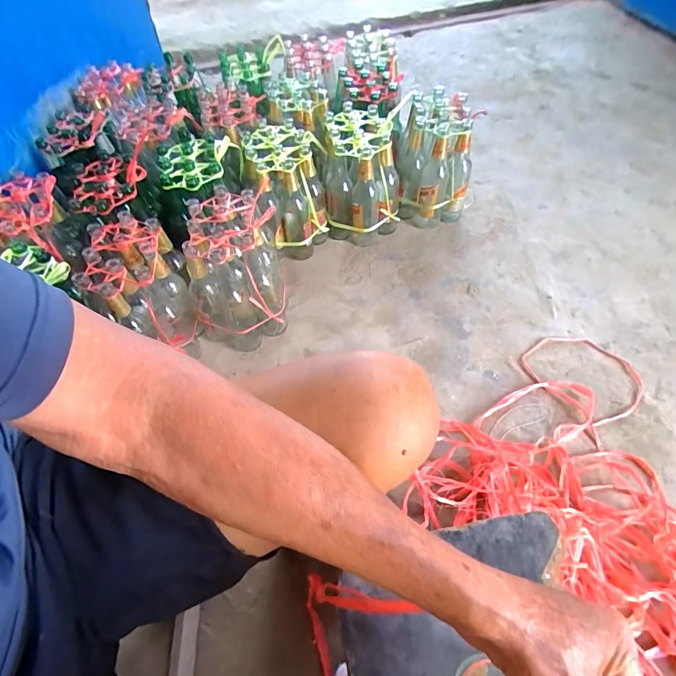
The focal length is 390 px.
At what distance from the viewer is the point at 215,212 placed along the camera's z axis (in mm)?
787

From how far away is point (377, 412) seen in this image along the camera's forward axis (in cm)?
25.6

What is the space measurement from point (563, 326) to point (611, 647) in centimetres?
85.3

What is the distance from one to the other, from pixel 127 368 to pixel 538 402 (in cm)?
84.3

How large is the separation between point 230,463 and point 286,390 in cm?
7.9

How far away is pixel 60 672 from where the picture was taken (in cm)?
26.0

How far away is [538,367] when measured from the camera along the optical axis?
2.927 feet

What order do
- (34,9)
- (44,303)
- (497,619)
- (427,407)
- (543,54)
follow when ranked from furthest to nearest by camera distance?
(543,54)
(34,9)
(427,407)
(497,619)
(44,303)

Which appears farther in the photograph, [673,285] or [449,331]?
[673,285]

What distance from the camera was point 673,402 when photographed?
86.0cm

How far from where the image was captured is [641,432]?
80.9cm

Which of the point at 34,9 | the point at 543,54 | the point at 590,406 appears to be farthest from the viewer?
the point at 543,54

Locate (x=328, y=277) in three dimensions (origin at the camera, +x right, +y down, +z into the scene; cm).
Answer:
(-2.9, -16.1, 104.5)

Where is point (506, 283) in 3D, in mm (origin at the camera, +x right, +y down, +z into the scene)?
(438, -141, 1047)

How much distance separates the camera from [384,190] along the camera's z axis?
40.40 inches

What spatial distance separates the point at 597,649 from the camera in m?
0.23

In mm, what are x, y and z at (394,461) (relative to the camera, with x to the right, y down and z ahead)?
(38, 85, 261)

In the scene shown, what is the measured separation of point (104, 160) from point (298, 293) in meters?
0.57

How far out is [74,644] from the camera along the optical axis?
0.28m

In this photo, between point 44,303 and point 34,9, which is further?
point 34,9

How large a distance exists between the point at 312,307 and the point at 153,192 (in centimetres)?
51.9

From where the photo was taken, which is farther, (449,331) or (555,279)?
(555,279)

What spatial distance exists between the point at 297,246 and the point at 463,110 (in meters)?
0.52
